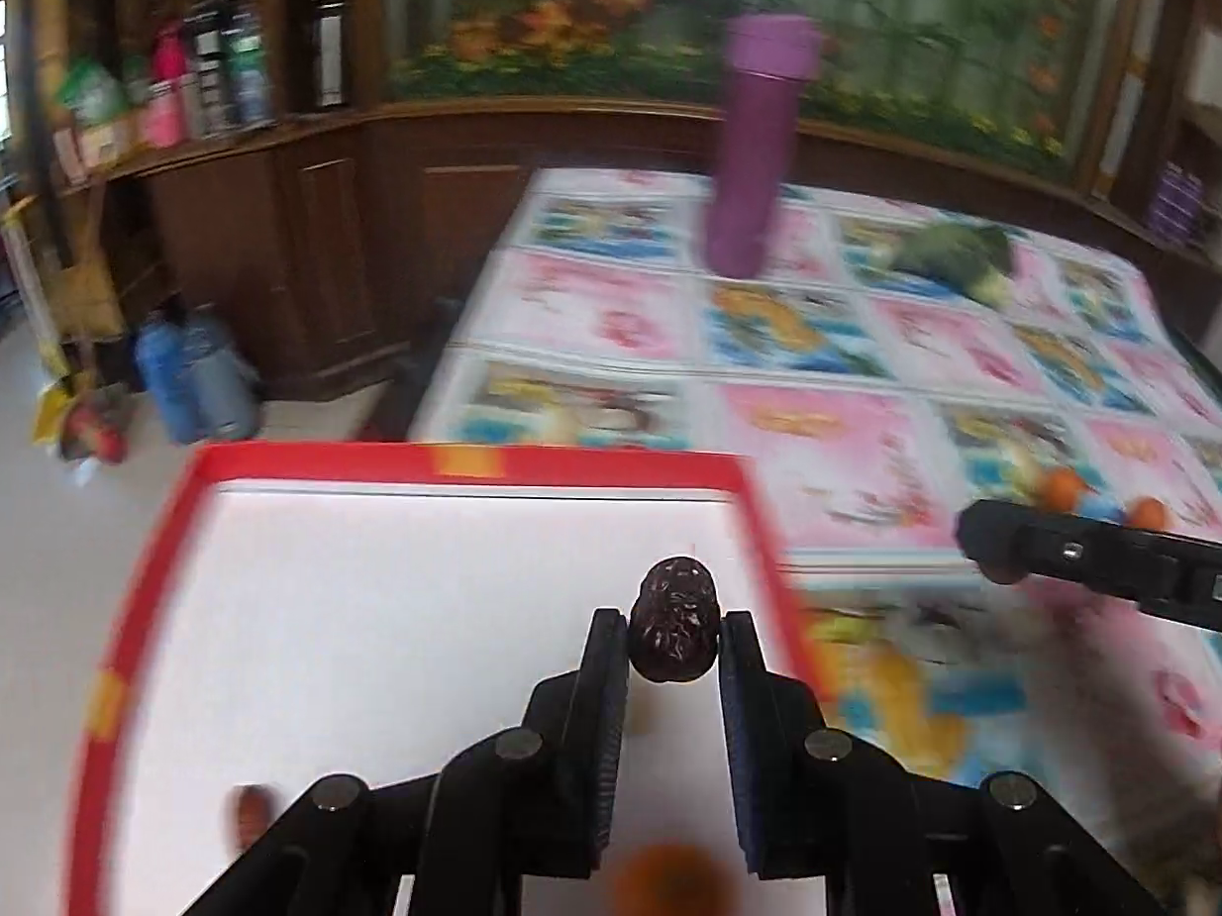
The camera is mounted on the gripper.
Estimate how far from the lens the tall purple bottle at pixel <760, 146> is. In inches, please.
16.3

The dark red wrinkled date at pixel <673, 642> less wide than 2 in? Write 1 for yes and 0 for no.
1

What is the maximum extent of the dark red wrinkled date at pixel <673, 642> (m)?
0.027

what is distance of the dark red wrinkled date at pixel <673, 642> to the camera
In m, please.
0.120

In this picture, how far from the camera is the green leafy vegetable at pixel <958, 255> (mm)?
518

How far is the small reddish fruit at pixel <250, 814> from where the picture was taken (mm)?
135

